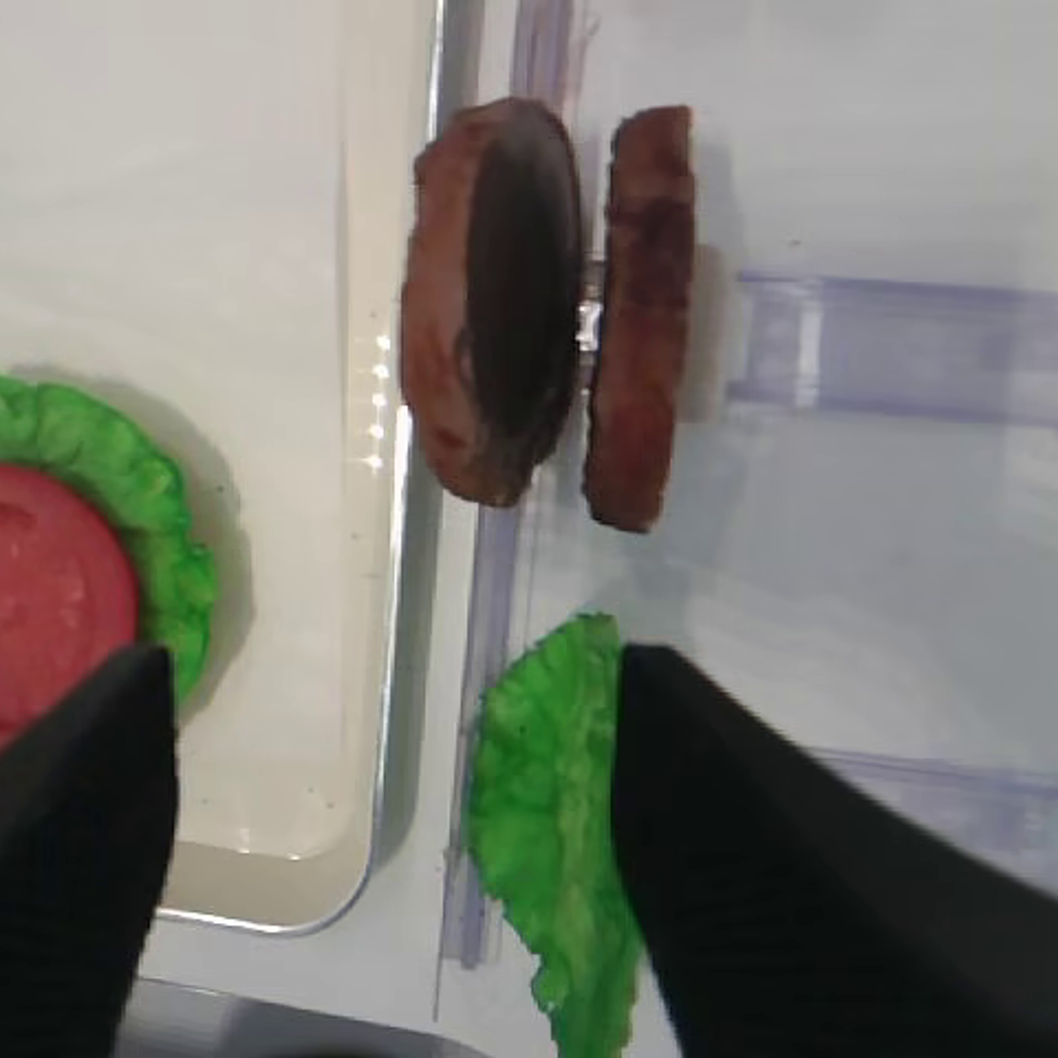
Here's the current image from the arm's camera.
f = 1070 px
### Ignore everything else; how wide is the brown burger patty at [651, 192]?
0.6 inches

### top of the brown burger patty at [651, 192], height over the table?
3.8 inches

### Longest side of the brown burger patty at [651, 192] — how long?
3.3 inches

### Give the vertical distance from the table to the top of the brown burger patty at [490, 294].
3.6 inches

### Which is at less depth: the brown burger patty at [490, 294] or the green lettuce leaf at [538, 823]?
The brown burger patty

